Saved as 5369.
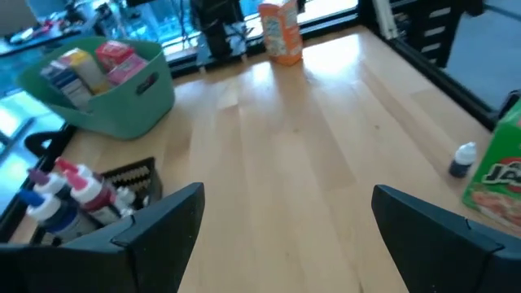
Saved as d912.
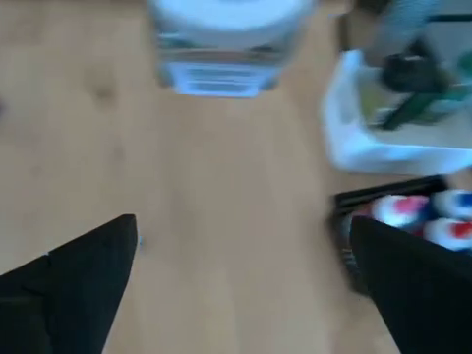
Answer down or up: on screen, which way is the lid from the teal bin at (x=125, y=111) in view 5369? down
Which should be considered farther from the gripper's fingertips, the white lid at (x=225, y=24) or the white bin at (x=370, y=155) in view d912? white bin
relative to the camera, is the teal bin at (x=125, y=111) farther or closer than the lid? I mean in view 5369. farther
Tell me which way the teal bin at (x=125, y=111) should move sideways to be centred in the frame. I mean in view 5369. right
